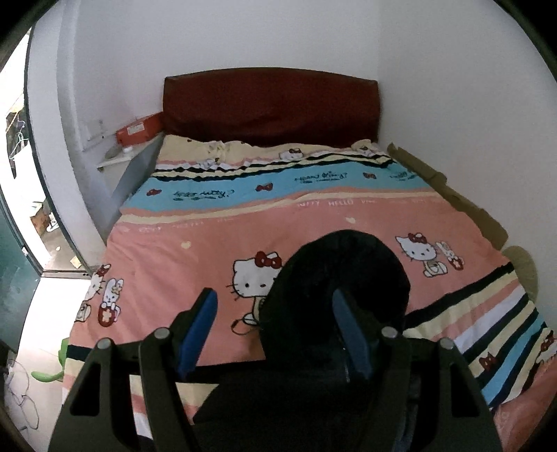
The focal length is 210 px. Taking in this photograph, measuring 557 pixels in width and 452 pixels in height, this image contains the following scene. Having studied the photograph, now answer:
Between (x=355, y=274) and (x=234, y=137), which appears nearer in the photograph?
(x=355, y=274)

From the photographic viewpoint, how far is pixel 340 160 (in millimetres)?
1090

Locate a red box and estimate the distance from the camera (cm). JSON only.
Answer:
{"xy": [138, 130], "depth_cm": 92.8}

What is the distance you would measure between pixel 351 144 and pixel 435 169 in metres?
0.633

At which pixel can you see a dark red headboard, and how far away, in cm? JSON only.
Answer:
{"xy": [272, 104], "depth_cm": 113.8}

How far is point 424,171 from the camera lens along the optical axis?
3.213 ft

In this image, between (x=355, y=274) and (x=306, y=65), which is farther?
(x=306, y=65)

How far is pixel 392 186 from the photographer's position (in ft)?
3.064

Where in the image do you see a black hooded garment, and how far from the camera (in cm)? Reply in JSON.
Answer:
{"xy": [343, 268], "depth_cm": 38.2}

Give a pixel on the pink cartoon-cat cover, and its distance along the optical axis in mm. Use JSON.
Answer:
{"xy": [216, 226], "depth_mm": 673}

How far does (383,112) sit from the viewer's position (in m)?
1.251

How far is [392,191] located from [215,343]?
963mm

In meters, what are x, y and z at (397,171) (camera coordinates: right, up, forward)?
(0.689, 0.354, 1.029)

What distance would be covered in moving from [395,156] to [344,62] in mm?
760

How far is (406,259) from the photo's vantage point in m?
0.574

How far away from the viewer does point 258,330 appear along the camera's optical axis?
39.5 centimetres

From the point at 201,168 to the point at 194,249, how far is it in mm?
595

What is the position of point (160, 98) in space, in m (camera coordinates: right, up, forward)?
(-0.756, 0.895, 1.056)

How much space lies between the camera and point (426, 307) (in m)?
0.432

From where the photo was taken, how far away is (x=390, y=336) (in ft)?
0.221

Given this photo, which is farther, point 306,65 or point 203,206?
point 306,65
